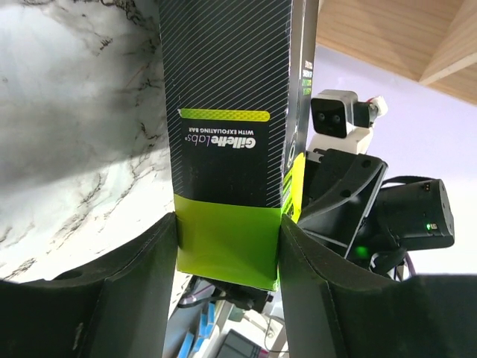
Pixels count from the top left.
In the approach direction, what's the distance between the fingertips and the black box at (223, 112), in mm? 13 millimetres
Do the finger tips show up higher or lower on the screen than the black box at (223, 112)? lower
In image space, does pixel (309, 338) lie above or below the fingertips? below
